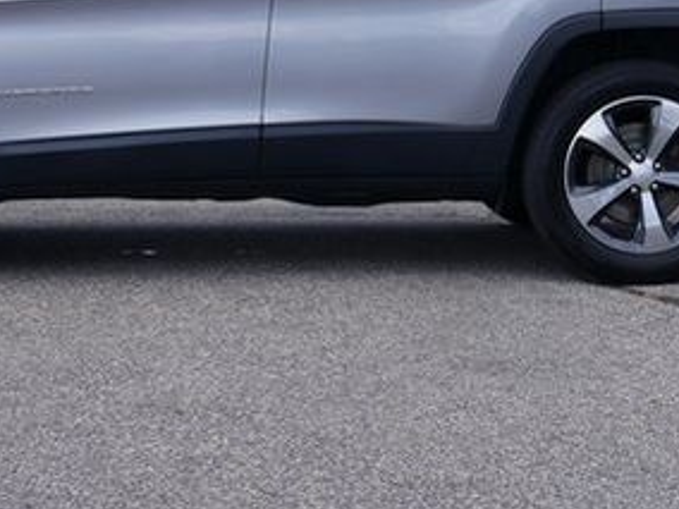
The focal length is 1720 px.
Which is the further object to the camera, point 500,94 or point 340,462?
point 500,94

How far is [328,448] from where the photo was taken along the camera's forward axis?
4569 mm

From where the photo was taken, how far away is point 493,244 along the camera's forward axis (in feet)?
24.7

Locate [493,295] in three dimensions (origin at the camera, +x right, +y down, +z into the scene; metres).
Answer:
(0.57, 0.15, 6.43)

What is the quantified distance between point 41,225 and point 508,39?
9.18 ft

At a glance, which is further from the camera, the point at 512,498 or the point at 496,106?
the point at 496,106

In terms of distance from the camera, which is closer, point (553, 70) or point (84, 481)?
point (84, 481)

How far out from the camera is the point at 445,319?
605 centimetres

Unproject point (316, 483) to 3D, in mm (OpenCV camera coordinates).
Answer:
(-58, 560, 4280)

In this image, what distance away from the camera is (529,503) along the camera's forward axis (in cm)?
418

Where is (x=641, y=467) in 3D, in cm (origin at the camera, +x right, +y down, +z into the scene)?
(75, 53, 444)

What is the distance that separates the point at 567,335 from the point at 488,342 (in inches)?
11.4

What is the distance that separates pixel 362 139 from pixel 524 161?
2.03 ft

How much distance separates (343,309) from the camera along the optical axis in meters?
6.18

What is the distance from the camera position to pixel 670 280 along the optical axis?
6.53 m

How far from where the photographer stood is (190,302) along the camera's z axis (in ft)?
20.6

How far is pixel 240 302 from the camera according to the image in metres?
6.29

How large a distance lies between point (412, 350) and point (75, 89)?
1.67 metres

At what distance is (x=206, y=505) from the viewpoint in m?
4.12

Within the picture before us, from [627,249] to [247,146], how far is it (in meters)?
1.45

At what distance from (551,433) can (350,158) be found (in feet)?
6.26
